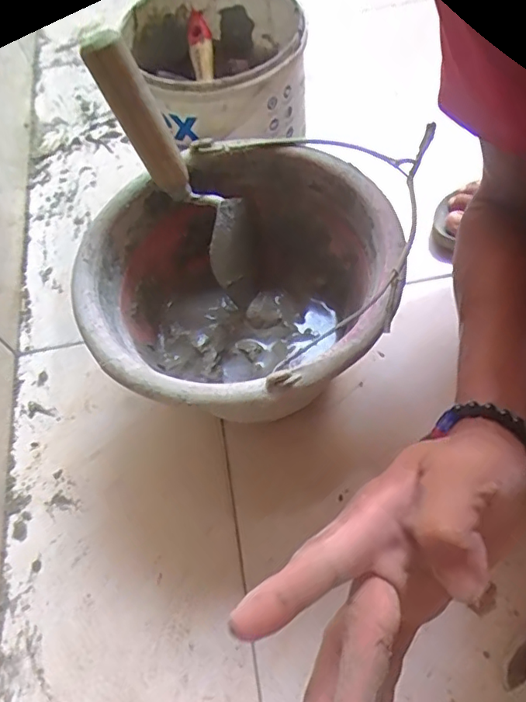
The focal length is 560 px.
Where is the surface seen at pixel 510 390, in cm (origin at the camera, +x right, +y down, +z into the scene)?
(13.4, 2.2, 30.4)

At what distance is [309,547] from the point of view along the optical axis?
0.225m

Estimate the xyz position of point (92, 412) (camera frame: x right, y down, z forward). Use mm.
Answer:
(-166, 60, 547)

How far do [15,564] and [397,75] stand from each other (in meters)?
0.627

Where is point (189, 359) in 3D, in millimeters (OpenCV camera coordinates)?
(-67, 7, 514)

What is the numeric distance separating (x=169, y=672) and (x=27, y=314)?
37.8cm

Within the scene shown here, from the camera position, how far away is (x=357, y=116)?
62.4 centimetres

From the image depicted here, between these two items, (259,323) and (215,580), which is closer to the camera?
(215,580)

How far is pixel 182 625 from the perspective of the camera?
44.4 centimetres

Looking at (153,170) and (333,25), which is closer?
(153,170)

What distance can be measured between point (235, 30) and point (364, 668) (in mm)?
602

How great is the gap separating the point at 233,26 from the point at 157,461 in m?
0.456

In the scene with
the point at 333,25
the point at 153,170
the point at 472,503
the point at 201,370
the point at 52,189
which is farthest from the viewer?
the point at 52,189

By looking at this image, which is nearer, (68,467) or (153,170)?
(153,170)

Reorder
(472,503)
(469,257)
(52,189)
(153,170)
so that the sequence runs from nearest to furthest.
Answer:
1. (472,503)
2. (469,257)
3. (153,170)
4. (52,189)

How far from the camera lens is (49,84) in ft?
2.568

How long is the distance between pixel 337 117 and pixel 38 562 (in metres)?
0.530

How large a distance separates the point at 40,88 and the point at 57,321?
0.385m

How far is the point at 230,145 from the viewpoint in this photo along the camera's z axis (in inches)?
18.74

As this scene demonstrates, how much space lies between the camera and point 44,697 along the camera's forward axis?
1.404ft

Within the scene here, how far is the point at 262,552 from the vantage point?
47.8 centimetres

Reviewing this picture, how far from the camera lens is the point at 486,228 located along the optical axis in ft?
1.219

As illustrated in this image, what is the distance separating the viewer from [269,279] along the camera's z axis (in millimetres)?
535
